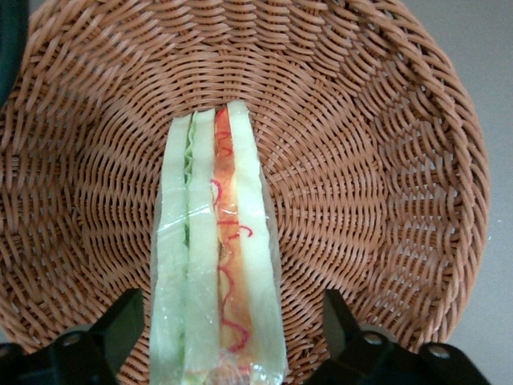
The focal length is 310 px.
Question: Suppose you drive the end effector forward by 4 cm. Would you still come up short of the basket at (x=361, y=160)? (yes/no)
Answer: Yes

Question: Could you tell me the side and height adjustment to line the gripper up with the basket at (x=361, y=160)?
Answer: 8.1 cm to the right, 6.8 cm up

Question: How far away from the fingertips is the wrapped wedge at (x=216, y=241)?
Answer: 4.6 cm

